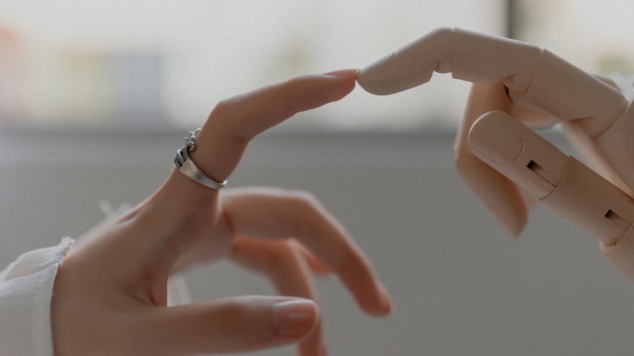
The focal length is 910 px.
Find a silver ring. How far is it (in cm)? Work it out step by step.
Location: (190, 165)
Endpoints: (185, 137), (214, 189)
Apparent size = sqrt((214 - 185)**2 + (189 - 137)**2) = 60 px
Actual size ~ 2.2 cm
Distance = focal length * actual size / apparent size = 910 * 2.2 / 60 = 33.4 cm
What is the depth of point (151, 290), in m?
0.331
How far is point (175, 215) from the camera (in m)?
0.340
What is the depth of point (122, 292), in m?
0.324
